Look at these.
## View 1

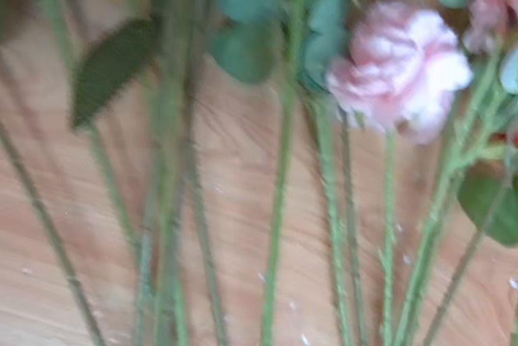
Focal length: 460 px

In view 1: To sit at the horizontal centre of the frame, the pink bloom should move left.
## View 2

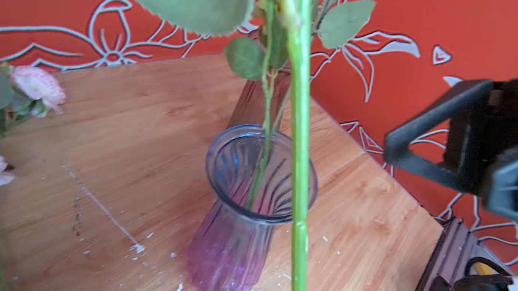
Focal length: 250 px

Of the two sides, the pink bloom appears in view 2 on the left.
